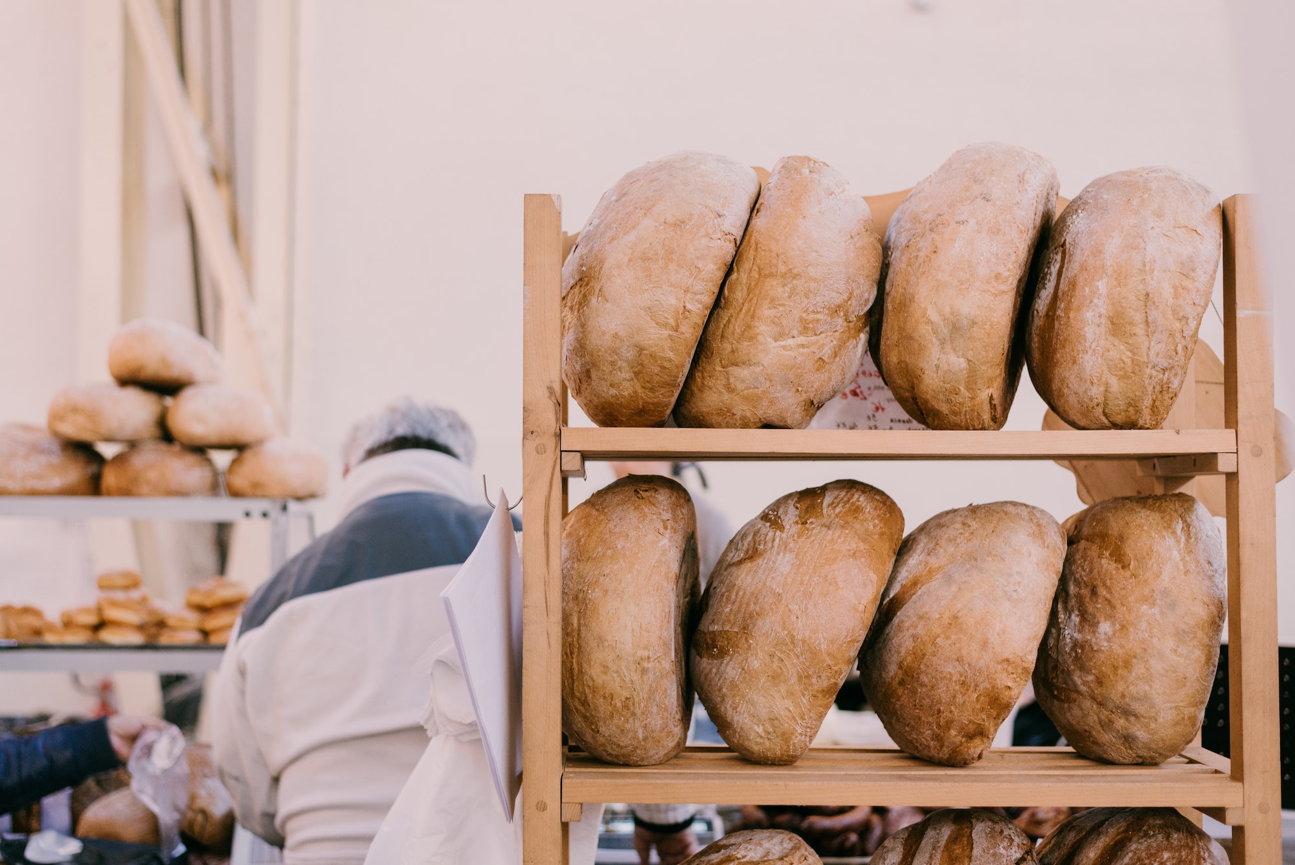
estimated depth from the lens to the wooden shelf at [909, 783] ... 117.7 cm
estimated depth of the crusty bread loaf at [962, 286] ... 118.7 cm
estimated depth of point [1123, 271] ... 118.3 cm
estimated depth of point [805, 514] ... 126.9 cm
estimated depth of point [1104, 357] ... 119.6 cm
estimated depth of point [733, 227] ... 119.5 cm
